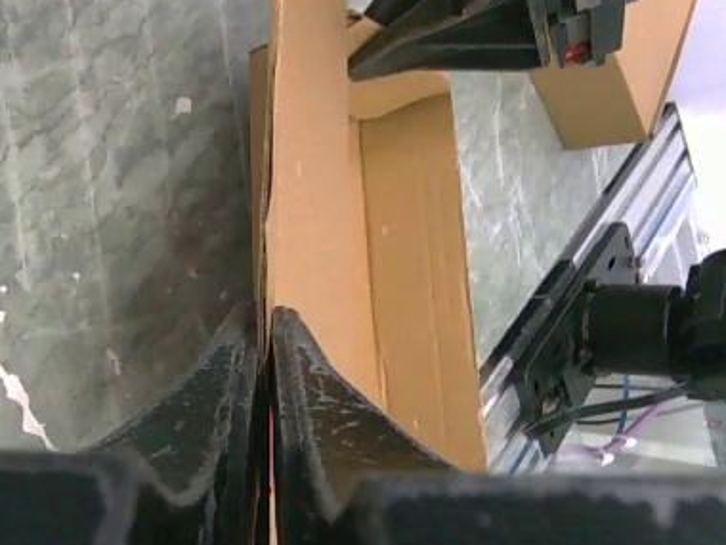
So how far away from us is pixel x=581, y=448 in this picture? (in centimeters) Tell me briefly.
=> The z-distance from the camera to pixel x=581, y=448 is 56.6 cm.
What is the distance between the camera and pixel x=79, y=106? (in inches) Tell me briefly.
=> The depth of pixel x=79, y=106 is 10.1 in.
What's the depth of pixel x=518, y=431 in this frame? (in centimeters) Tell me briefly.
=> The camera is separated from pixel x=518, y=431 by 49.6 cm.
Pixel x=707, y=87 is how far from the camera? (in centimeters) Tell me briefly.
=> Pixel x=707, y=87 lies at roughly 71.6 cm from the camera.
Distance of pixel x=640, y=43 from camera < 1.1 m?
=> Yes.
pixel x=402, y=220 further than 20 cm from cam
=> Yes.
